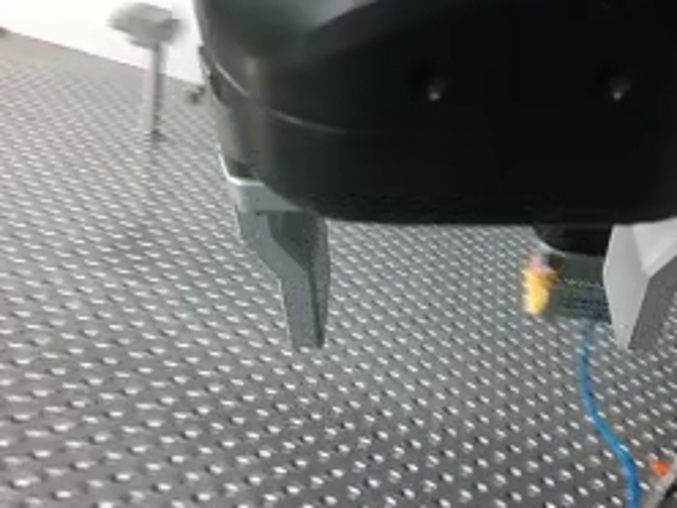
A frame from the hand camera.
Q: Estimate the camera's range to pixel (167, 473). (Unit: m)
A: 0.418 m, roughly.
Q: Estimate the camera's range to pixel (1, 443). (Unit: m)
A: 0.417 m, roughly.
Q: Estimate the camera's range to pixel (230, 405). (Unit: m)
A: 0.472 m, roughly.
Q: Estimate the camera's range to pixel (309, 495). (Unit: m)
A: 0.423 m, roughly.
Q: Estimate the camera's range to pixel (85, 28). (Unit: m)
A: 1.405 m, roughly.
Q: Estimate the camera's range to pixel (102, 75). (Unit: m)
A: 0.861 m, roughly.
